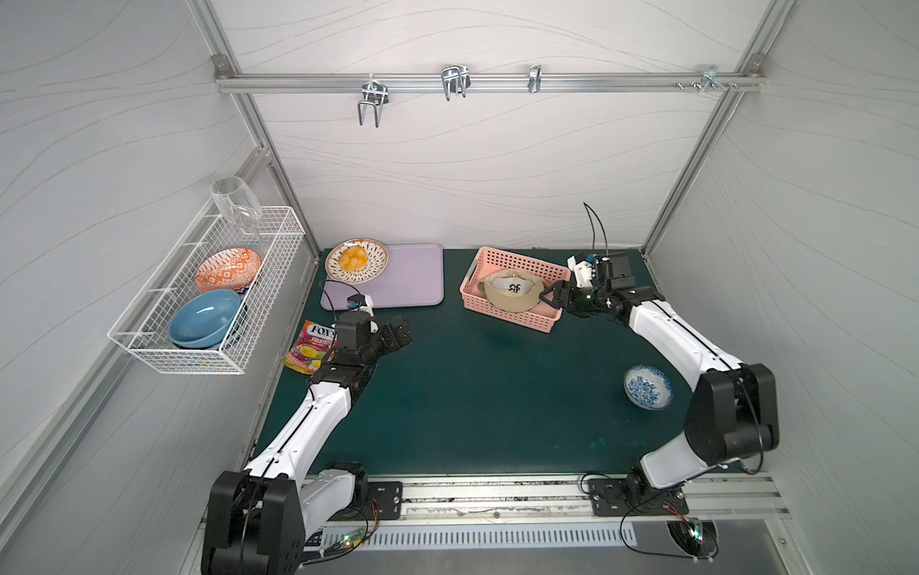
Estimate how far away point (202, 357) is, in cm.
56.1
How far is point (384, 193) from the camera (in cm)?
108.0
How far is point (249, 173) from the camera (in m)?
0.858
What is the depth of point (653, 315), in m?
0.591
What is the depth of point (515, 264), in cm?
113.8
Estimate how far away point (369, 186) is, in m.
1.058
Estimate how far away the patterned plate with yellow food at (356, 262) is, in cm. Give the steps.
Real size ≈ 20.6 cm
Edges: (325, 262), (388, 262)
Size in the image = 388 − 325 = 63 px
Focal length ≈ 350 px
Depth = focal length × real size / size in the image = 350 × 20.6 / 63 = 114.4 cm
